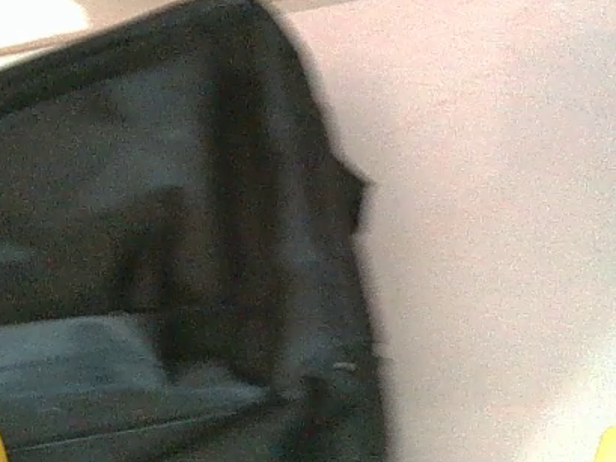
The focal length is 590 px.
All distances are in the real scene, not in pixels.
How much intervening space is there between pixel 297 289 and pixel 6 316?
147 millimetres

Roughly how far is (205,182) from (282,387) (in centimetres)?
10.7

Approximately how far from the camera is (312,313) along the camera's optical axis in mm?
273

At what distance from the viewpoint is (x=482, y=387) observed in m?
0.309

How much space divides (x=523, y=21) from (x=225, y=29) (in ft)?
0.746

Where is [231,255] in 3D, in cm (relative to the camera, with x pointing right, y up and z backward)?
(-3.8, -1.2, -29.1)

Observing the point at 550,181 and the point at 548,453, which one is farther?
the point at 550,181

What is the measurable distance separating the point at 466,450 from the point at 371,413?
0.081 metres

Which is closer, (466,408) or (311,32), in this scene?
(466,408)

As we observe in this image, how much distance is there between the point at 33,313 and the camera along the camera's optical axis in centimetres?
28.8

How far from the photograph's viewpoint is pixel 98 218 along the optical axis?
0.998 feet

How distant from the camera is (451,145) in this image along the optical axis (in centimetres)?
38.8

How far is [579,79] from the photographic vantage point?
1.295 ft

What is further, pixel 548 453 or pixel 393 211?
pixel 393 211

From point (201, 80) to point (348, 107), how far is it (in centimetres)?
13.9

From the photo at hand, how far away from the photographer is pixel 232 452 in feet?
0.858

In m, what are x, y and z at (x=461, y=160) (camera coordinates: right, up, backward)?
(0.098, 0.045, -0.381)

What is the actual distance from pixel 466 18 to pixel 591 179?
0.162m

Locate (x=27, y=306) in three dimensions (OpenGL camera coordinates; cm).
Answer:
(-14.1, -3.8, -29.0)

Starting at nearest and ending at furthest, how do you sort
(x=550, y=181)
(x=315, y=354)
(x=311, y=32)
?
1. (x=315, y=354)
2. (x=550, y=181)
3. (x=311, y=32)

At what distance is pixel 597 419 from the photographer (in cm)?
29.0

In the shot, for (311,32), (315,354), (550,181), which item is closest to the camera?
(315,354)

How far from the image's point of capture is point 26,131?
0.330 m
